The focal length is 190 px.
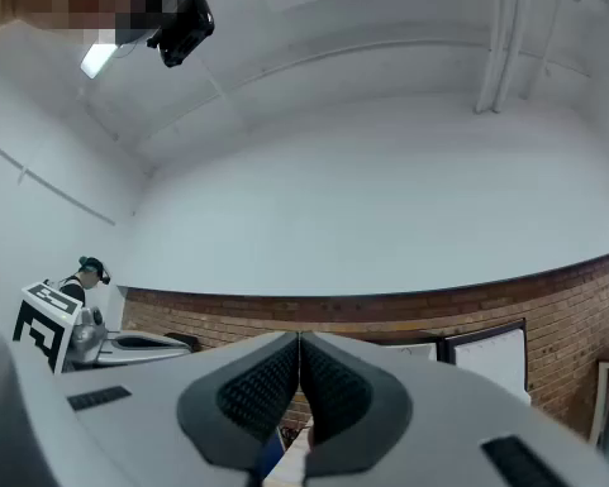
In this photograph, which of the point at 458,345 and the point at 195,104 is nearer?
the point at 458,345

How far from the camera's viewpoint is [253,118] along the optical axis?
5.526 feet

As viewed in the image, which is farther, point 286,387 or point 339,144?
point 339,144

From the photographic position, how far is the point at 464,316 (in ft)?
2.691

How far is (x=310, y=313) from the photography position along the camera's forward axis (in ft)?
3.573

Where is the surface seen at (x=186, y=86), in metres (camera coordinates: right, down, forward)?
(-1.127, -1.522, 1.350)

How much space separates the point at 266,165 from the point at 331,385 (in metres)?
1.590

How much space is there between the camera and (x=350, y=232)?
3.470ft

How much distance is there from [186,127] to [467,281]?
9.113 feet

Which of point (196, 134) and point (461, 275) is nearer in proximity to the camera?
point (461, 275)

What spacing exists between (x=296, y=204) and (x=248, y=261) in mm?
482

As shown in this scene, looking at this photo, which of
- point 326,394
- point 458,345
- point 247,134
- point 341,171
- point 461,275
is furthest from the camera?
point 247,134

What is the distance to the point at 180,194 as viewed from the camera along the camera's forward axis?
5.765 feet

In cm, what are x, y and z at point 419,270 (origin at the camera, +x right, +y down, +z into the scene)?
(57.3, 13.3, 87.6)

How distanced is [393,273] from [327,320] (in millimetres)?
445

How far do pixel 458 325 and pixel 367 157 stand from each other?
1151mm

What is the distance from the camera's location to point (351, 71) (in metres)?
1.243

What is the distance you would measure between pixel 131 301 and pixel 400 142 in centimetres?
301.6

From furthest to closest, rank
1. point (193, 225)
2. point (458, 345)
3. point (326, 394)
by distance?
1. point (193, 225)
2. point (458, 345)
3. point (326, 394)

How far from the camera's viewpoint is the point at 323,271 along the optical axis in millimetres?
1025

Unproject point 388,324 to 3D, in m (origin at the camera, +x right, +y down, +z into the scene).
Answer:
(0.446, 0.432, 0.941)

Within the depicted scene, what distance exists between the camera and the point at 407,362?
68 millimetres

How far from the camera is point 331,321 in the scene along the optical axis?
1037mm
